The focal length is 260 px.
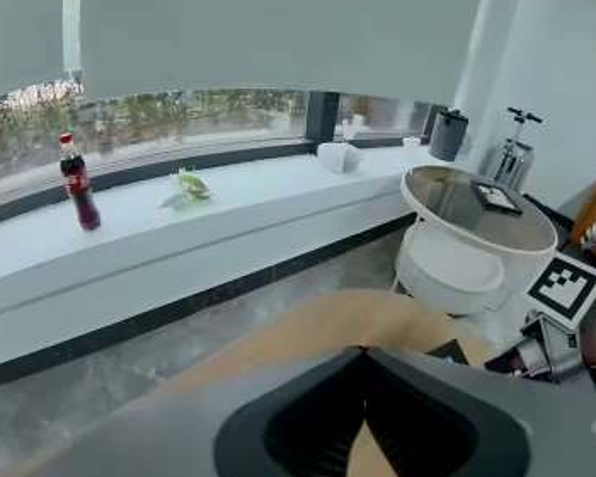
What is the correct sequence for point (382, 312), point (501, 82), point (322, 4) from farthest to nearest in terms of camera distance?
point (501, 82) > point (322, 4) > point (382, 312)

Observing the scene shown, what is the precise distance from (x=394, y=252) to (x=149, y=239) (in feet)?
3.410

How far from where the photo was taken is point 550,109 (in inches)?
51.58

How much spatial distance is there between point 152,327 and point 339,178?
0.849m

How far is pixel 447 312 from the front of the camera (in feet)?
2.841

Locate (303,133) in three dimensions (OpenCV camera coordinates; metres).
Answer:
(0.014, -0.477, 1.134)

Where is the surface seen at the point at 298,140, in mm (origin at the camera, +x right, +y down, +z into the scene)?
(-8, -425, 1090)

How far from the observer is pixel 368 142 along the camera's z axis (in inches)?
49.22

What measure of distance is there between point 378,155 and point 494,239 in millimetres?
770

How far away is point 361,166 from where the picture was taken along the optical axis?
106.6 centimetres

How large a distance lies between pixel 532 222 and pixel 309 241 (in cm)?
85.6

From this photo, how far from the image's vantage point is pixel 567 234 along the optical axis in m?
1.439

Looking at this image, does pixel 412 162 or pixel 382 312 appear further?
pixel 412 162

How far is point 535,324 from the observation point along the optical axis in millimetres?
160

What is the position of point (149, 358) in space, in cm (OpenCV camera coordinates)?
(-49.1, 37.8, 77.8)

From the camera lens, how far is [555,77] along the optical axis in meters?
1.168

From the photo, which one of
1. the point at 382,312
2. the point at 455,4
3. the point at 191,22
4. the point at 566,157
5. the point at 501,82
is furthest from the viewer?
the point at 566,157

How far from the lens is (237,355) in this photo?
1.120 ft

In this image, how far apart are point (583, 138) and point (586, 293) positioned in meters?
2.403

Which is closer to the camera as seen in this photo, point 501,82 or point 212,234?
point 212,234

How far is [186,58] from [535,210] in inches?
51.99

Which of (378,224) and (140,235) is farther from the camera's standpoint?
(378,224)

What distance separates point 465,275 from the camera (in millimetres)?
834
